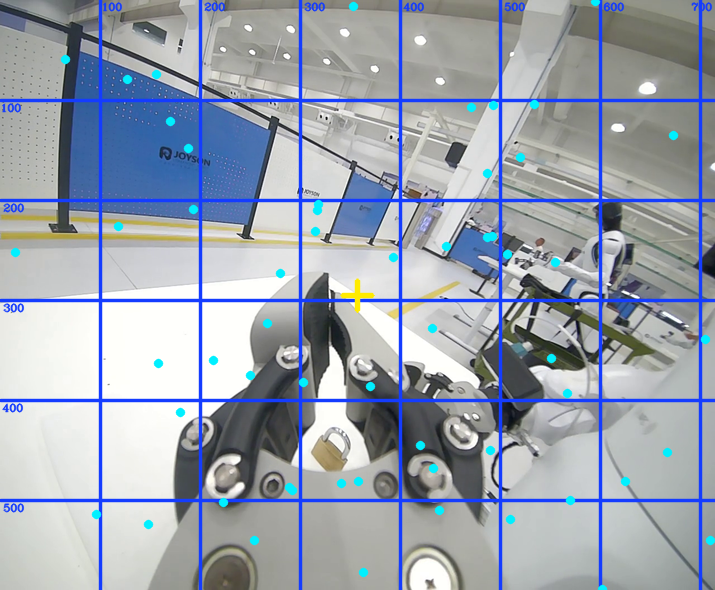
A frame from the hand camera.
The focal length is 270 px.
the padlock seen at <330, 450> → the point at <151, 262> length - 6 ft
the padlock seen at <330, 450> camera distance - 1 ft
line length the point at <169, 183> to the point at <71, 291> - 4 ft
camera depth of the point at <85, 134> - 5 ft
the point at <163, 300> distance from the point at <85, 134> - 6 ft
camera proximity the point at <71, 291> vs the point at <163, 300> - the point at <163, 300>
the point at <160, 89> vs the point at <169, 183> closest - the point at <160, 89>
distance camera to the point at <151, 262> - 6 ft
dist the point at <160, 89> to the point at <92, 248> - 4 ft
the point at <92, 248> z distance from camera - 5 ft
